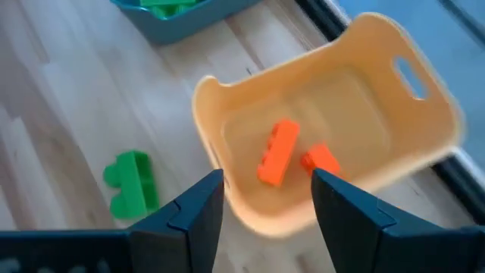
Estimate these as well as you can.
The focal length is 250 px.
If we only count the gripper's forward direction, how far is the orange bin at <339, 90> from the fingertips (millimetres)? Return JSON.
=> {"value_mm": 198}
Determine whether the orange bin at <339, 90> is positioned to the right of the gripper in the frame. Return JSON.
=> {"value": true}
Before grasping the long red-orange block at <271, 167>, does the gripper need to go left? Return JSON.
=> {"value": false}
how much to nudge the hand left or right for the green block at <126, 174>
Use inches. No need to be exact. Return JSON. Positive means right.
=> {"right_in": -5}
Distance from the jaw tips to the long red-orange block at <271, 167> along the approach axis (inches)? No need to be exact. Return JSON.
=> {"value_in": 5}
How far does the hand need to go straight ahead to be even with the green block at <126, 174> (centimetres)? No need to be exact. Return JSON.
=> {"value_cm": 11}
